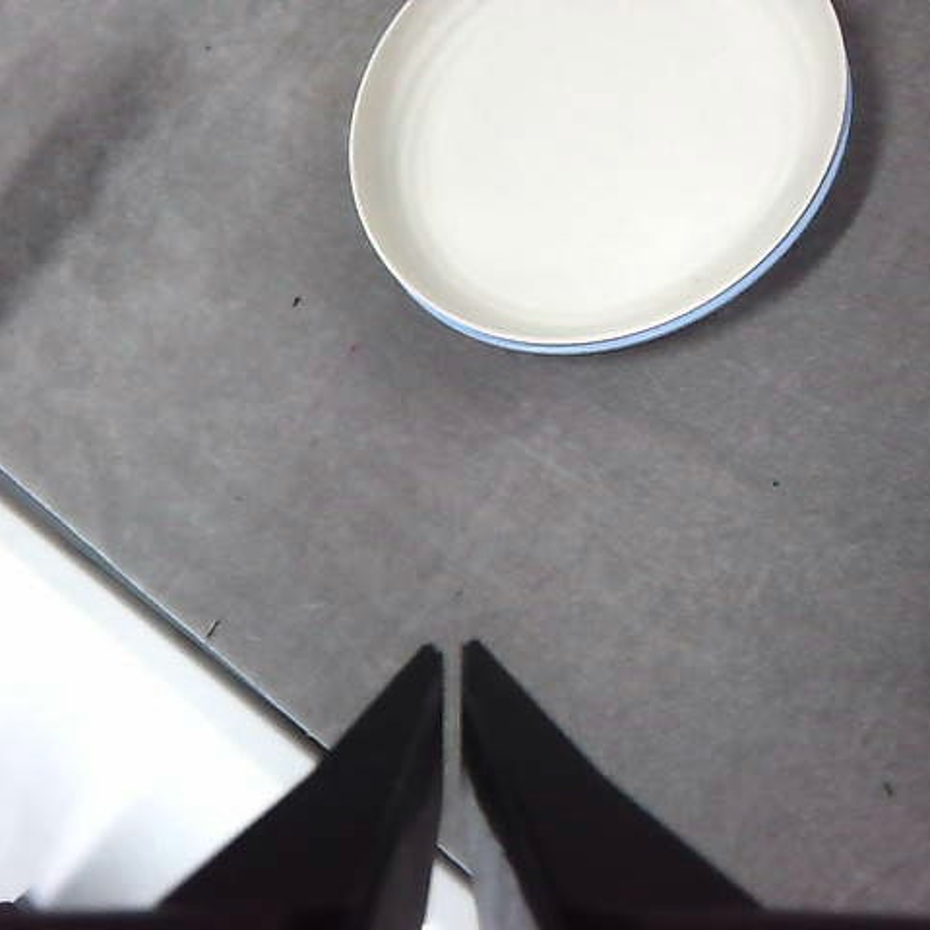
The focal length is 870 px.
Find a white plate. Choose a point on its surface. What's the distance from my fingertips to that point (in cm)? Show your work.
Where the fingertips would meet: pixel (454, 672), depth ≈ 12.3 cm
White plate: pixel (597, 159), depth ≈ 37.9 cm
Ahead = object depth − fingertip depth = 37.9 − 12.3 = 25.6 cm
Right of the fingertips ≈ 6.4 cm
Down from the fingertips ≈ -16.1 cm
Total distance = √(ahead² + right² + down²) = √(25.6² + 6.4² + (-16.1)²) = 30.9 cm
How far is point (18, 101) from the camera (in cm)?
53.2
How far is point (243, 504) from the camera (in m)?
0.397
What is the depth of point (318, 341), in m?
0.410
